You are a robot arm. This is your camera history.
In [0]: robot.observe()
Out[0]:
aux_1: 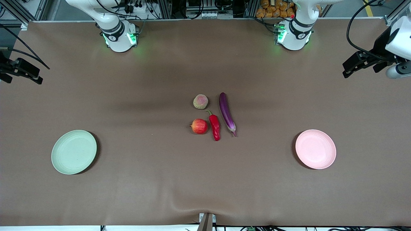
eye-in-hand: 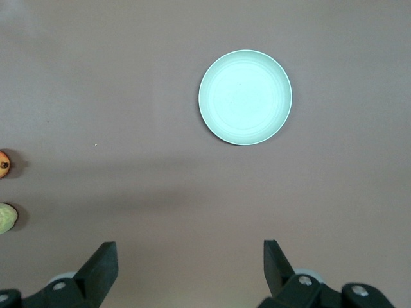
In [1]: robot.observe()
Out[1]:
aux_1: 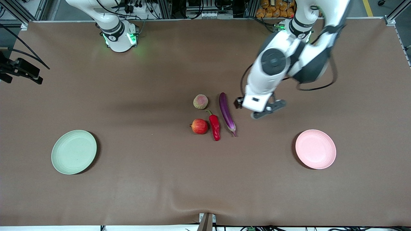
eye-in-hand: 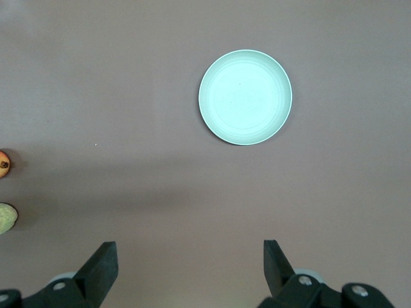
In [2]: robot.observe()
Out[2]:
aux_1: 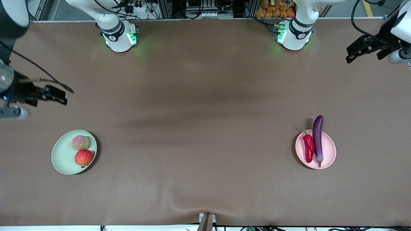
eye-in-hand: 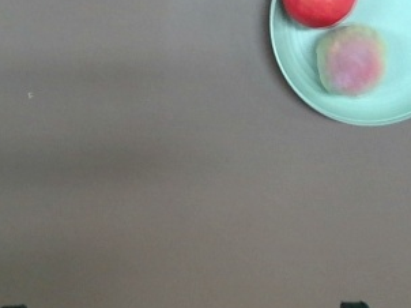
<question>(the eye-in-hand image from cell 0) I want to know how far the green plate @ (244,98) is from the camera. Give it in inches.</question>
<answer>24 inches</answer>
